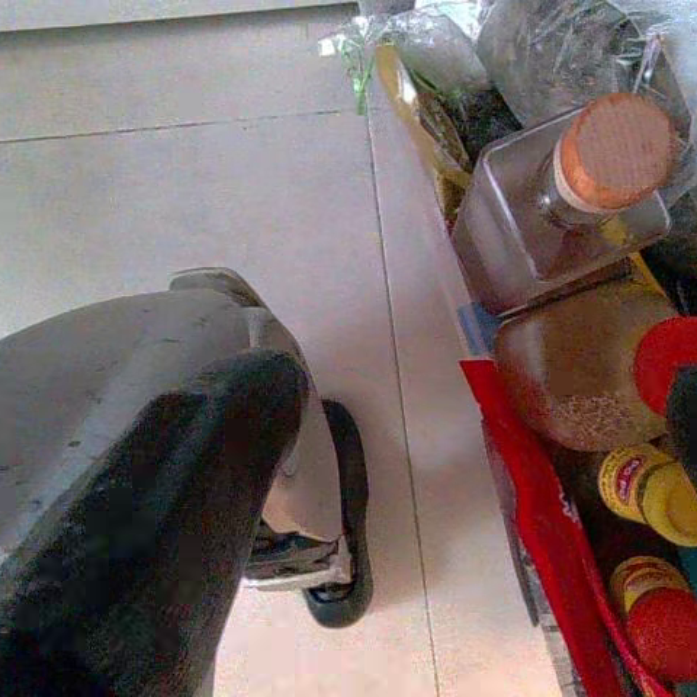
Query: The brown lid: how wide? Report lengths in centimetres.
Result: ~2.9 cm.
